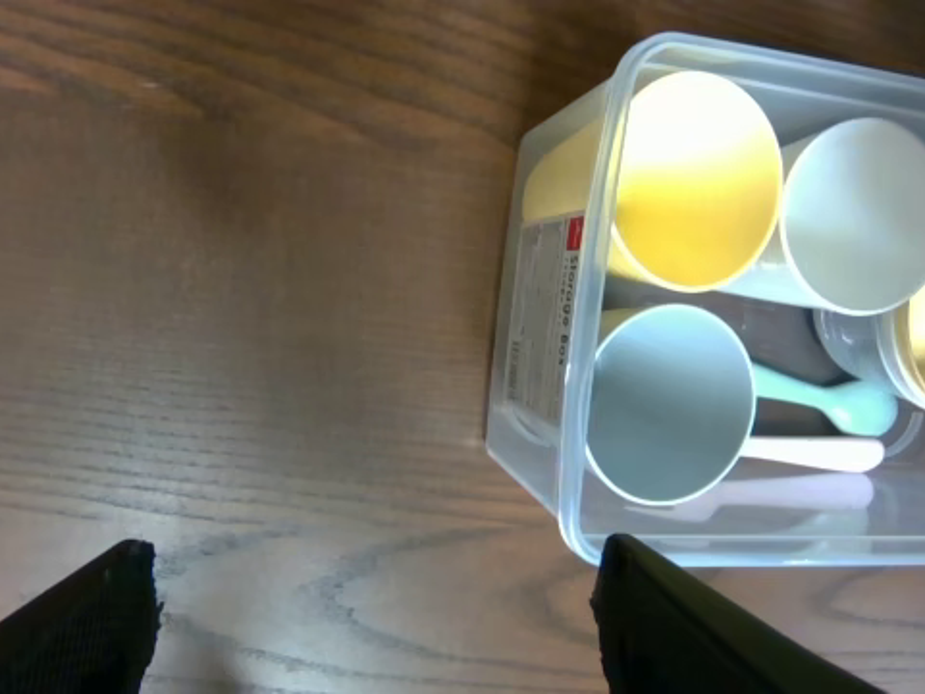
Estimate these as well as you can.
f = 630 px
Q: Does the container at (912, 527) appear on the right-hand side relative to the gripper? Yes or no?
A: Yes
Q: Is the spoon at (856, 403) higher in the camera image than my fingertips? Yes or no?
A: Yes.
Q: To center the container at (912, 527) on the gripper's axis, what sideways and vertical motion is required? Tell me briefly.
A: Move the gripper 263 mm right and 133 mm down.
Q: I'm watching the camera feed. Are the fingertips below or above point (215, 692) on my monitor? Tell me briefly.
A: In the frame, the fingertips are above point (215, 692).
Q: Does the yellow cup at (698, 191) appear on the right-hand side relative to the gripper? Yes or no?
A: Yes
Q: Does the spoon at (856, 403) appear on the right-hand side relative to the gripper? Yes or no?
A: Yes
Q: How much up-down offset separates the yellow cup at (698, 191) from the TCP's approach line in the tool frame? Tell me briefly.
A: Estimate: 22 mm up.
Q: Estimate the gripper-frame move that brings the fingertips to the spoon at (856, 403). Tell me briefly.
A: You'd move 276 mm right, 106 mm down and 235 mm forward.
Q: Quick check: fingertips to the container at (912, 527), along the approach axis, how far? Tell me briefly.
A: Looks like 164 mm.
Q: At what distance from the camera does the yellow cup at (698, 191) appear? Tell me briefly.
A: 252 mm or so.
